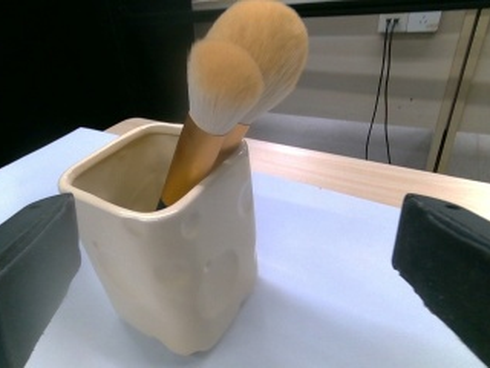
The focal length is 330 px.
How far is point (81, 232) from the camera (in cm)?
17.2
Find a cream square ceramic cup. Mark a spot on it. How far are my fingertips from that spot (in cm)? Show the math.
Where the fingertips would meet: pixel (231, 202), depth ~ 11.2 cm
Cream square ceramic cup: pixel (172, 255), depth ~ 14.4 cm
Forward = object depth - fingertip depth = 14.4 - 11.2 = 3.2 cm
Right of the fingertips ~ -2.3 cm
Down from the fingertips ~ 2.5 cm
Straight-line distance = sqrt(forward**2 + right**2 + down**2) = sqrt(3.2**2 + (-2.3)**2 + 2.5**2) = 4.7 cm
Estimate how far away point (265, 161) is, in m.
0.40
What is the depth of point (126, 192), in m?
0.21
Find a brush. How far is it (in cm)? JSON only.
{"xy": [224, 74], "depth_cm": 12.6}
